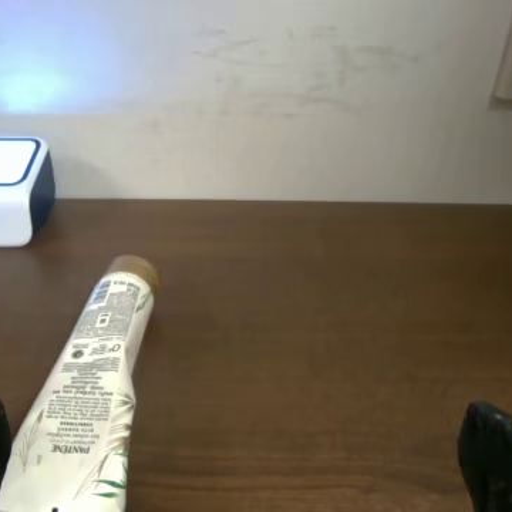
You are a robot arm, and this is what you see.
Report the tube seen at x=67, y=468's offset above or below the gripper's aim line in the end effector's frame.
down by 13.2 cm
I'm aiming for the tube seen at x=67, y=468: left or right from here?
left
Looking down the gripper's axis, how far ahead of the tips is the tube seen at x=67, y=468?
about 10.1 cm
